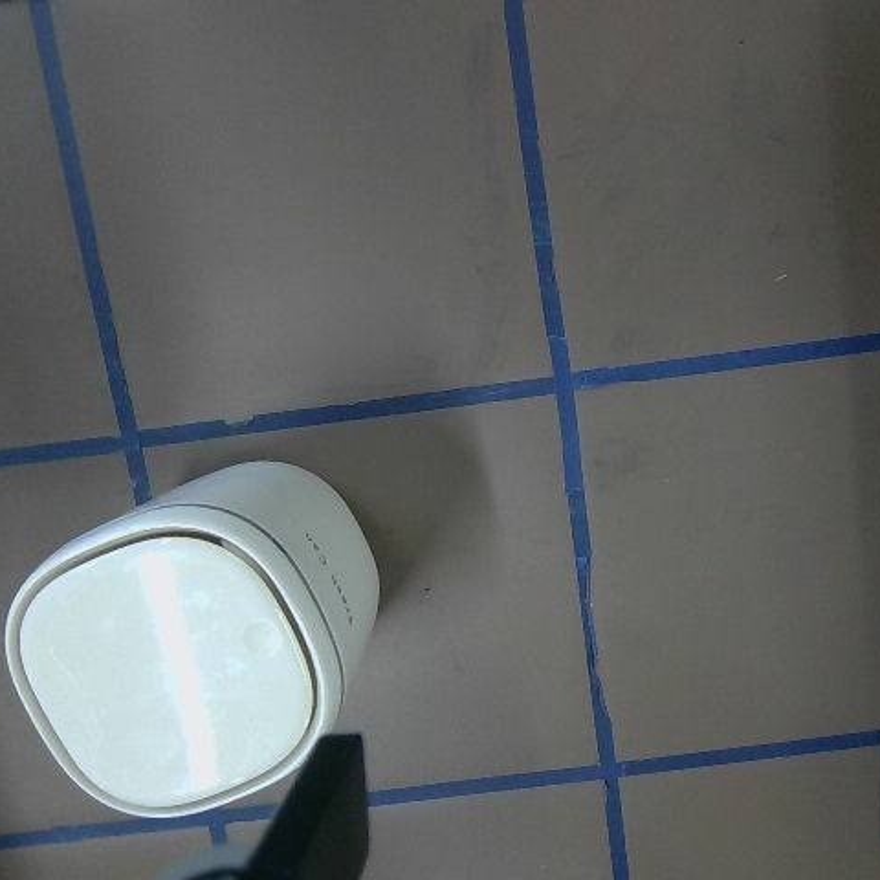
Q: The lid left of the gripper? Write 1 for yes and 0 for no.
A: 1
Q: how far forward must the claw go to be level with the lid
Answer in a sentence.
A: Counting only the direction the gripper points, the lid is ahead of the jaw tips by 19.0 cm.
